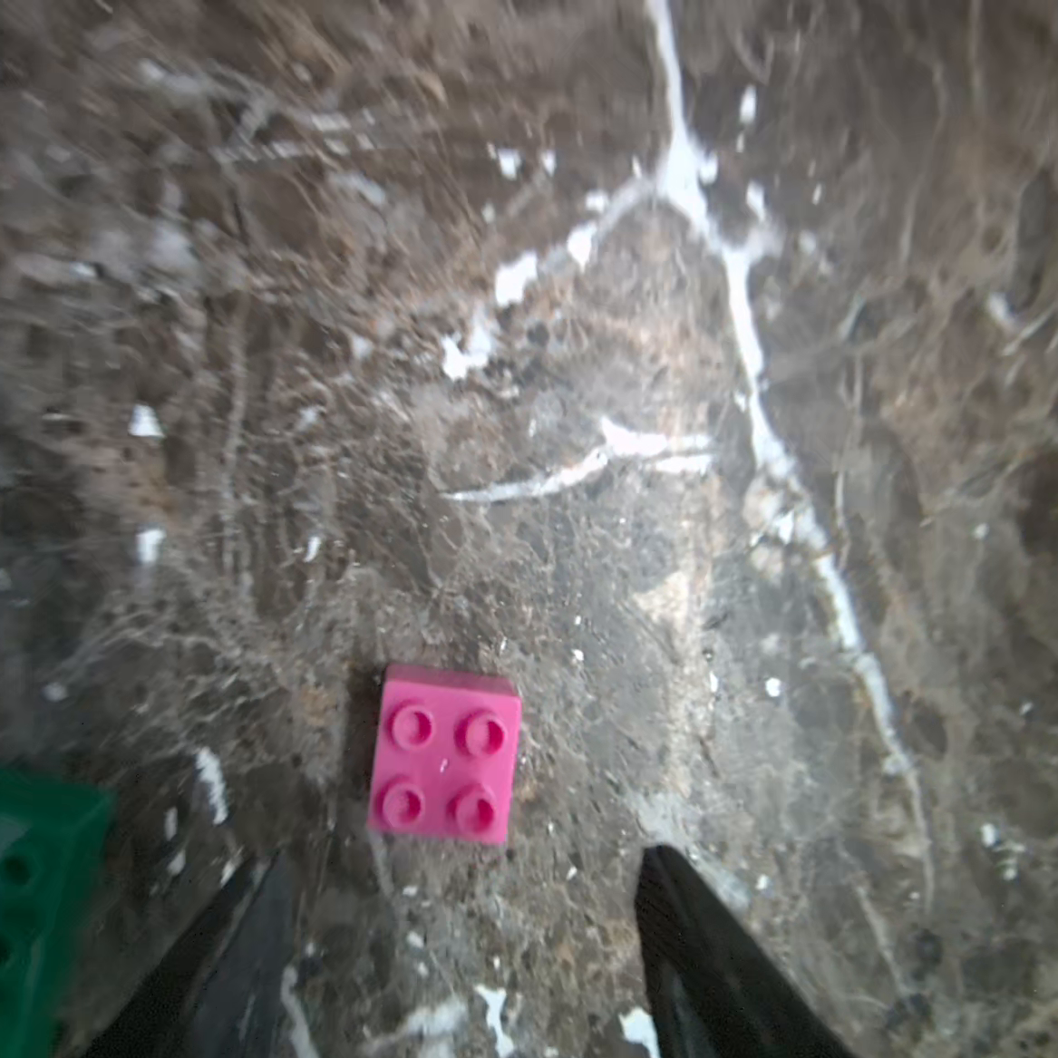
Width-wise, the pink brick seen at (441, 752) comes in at 3.2 centimeters.
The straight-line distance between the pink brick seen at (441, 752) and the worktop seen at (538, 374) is 9.0 centimeters.
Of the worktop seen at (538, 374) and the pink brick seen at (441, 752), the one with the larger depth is the worktop.
